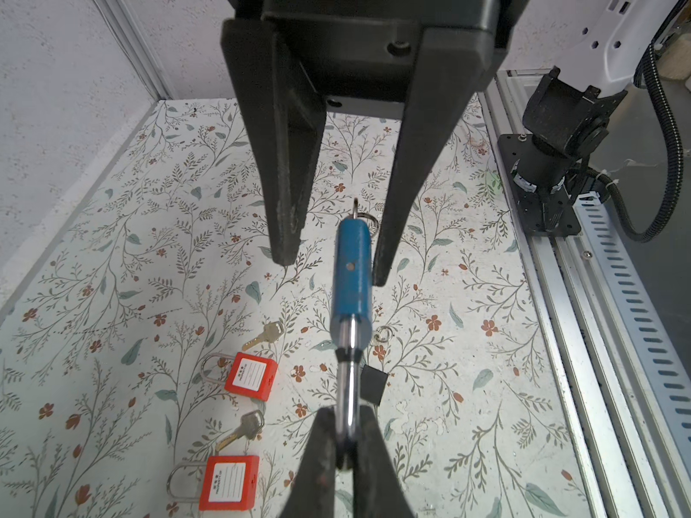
Q: Range to the red rectangular plastic padlock located at <251, 376>, in mm? Leave out the unit.
A: 316
Q: Range to the matching label located at <226, 480>, in mm? Leave out the unit.
A: 269
Q: Range to pixel <397, 461>, in mm? Leave out the unit.
A: 284
Q: Range to pixel <545, 452>, in mm? Leave out the unit.
A: 278
